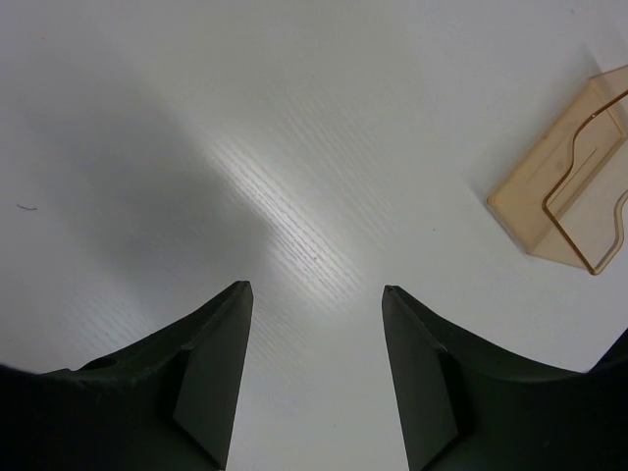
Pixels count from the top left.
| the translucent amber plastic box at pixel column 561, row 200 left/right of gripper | right |
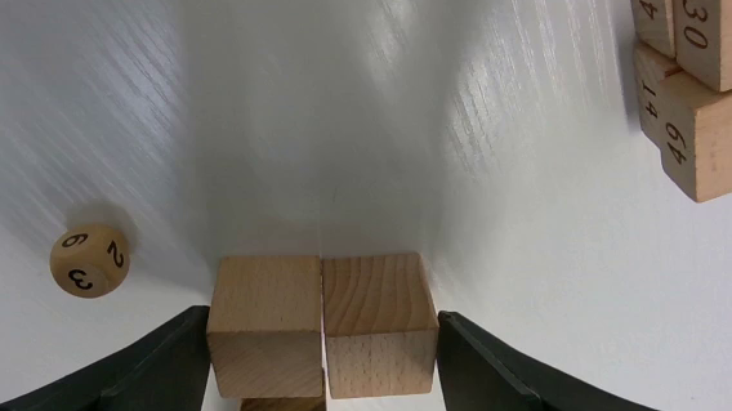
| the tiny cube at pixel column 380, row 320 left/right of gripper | right |
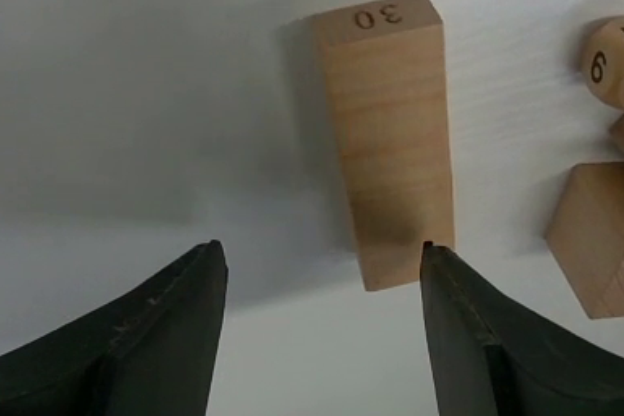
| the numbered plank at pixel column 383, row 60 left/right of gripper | right |
